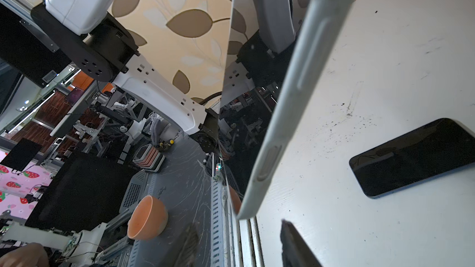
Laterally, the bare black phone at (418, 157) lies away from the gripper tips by 26.1 cm right.
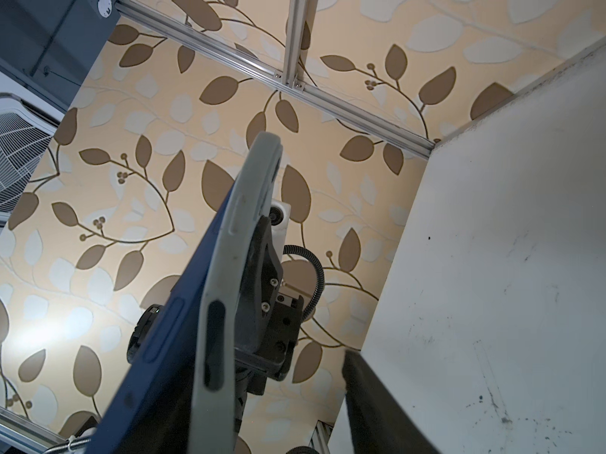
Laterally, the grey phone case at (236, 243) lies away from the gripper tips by 1.2 cm left.
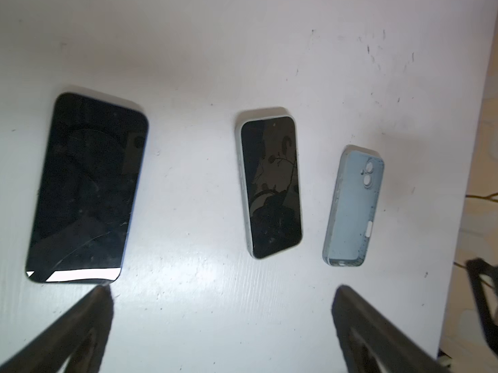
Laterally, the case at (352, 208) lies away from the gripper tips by 18.2 cm right.
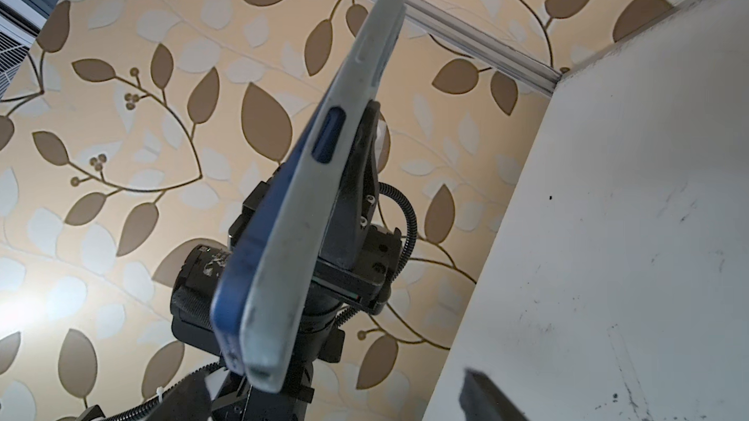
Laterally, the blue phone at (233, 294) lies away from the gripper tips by 2.2 cm left.
